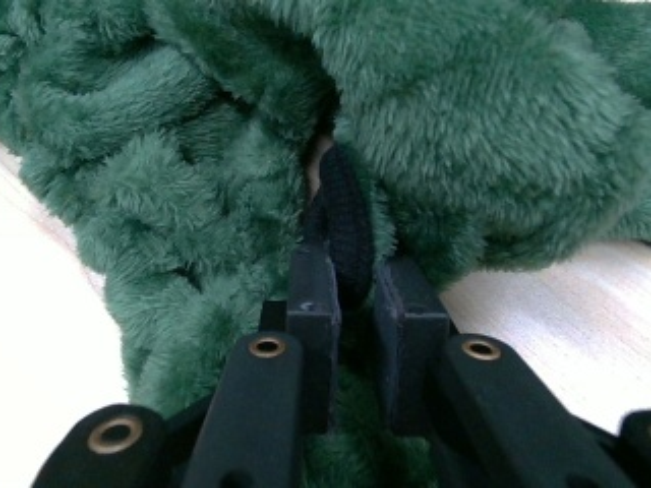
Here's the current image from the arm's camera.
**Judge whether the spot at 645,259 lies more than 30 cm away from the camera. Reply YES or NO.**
NO

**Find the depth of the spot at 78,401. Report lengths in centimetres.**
Depth: 11.5 cm.

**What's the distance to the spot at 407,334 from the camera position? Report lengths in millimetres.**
Roughly 71 mm.

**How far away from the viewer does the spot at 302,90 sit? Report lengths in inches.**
Its depth is about 4.0 in.

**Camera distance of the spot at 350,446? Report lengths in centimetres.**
I'd estimate 8.1 cm.

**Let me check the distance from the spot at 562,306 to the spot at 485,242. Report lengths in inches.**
I get 2.5 in.

